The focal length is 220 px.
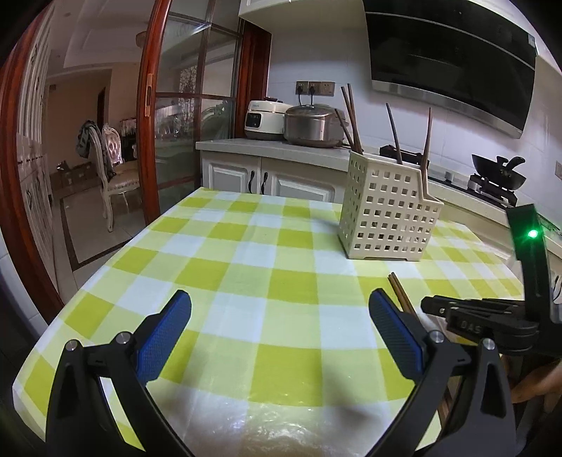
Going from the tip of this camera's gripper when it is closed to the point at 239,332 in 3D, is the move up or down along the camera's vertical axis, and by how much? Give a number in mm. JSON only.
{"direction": "down", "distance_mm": 60}

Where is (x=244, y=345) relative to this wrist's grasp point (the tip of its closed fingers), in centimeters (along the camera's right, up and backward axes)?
(-3.1, -6.7, -4.3)

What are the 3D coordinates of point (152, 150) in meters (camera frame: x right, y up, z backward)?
(-0.629, 0.401, -0.885)

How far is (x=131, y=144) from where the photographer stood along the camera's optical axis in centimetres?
316.2

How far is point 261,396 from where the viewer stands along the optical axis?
0.429ft

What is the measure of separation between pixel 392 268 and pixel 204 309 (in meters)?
0.265

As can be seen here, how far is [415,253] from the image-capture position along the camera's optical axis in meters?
0.304

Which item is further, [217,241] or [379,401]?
[217,241]

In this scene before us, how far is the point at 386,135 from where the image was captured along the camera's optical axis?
3.357 feet

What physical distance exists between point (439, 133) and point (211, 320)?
4.217 feet

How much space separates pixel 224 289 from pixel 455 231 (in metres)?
0.589

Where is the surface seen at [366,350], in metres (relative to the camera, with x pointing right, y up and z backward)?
(0.082, -0.113, -0.171)

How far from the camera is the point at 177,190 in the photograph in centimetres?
115.9

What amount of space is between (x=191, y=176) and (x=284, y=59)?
1.007 m

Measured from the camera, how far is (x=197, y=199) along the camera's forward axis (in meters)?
0.489

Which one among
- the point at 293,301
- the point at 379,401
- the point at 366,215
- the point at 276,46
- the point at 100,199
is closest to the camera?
the point at 379,401

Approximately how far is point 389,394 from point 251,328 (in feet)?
0.471

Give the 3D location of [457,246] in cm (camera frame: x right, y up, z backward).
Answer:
(40.7, -3.4, -37.5)

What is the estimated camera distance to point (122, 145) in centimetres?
302.8

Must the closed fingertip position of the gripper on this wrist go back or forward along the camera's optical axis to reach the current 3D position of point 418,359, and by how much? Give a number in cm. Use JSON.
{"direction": "back", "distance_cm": 7.2}

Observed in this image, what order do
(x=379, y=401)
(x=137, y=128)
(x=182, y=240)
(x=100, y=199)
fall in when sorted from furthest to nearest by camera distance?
1. (x=100, y=199)
2. (x=137, y=128)
3. (x=182, y=240)
4. (x=379, y=401)

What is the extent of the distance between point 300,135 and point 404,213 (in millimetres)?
758

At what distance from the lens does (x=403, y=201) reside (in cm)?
26.2

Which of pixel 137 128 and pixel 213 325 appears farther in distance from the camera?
pixel 137 128

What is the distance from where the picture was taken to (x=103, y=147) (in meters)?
1.391

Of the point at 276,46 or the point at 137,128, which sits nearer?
the point at 137,128

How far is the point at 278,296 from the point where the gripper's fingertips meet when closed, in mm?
110
